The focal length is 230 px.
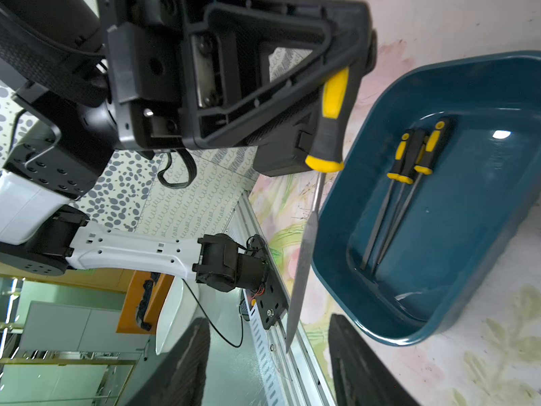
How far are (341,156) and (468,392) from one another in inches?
9.05

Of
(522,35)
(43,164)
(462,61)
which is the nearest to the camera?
(43,164)

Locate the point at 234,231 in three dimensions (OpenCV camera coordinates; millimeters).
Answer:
(-112, 80, 702)

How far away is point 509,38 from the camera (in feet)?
0.784

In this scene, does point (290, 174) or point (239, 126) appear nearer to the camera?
point (239, 126)

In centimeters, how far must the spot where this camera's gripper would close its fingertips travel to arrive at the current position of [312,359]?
29.0

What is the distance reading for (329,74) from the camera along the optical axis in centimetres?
9.1

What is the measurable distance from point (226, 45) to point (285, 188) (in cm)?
42.7

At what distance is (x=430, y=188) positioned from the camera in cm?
26.0

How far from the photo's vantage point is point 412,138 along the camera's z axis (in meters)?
0.278

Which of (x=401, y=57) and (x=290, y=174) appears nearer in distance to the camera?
(x=401, y=57)

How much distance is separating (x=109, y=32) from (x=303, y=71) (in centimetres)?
8.2

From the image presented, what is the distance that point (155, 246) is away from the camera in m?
0.391

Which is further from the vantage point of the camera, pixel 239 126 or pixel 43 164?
pixel 43 164

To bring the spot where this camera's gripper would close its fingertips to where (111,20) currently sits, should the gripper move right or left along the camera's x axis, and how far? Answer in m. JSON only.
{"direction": "left", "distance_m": 0.064}

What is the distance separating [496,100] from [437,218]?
11.7 centimetres

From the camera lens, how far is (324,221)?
30.7 centimetres

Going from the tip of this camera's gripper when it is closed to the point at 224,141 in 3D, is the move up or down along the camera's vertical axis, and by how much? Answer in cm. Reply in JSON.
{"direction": "up", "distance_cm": 7.7}

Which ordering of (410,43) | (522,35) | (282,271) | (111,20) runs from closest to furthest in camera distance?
(111,20) → (522,35) → (410,43) → (282,271)

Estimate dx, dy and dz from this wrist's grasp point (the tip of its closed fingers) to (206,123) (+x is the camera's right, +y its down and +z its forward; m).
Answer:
(-0.029, -0.084, 0.010)

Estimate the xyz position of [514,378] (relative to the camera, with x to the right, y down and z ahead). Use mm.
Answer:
(182, 122, 176)

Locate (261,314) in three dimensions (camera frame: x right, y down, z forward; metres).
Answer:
(-0.019, 0.201, 0.446)

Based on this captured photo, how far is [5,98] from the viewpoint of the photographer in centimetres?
46.3

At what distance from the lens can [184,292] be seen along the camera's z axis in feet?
2.381

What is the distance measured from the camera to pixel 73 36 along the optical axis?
12.8 cm

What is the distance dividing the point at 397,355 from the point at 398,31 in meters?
0.436
